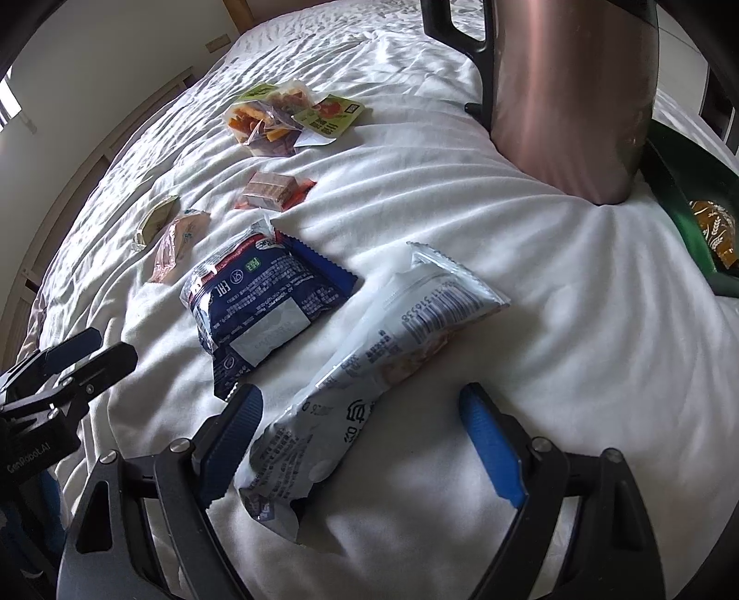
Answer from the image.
Query: Estimate the real-world distance between the blue packet located at [263, 300] and the long white packet located at [384, 369]. Use inches. Answer in a sentence.
Result: The distance is about 2.7 in.
Query: Estimate, in the real 3D scene, the distance from the spot at pixel [559, 168] to the spot at pixel [581, 385]. Use inches. Tell me briefly.
Result: Roughly 6.2 in in a straight line.
Query: Now find how far the spot at pixel [424, 411] is from the spot at pixel [153, 286]. Use inches. Tell me briefly.
Result: approx 8.5 in
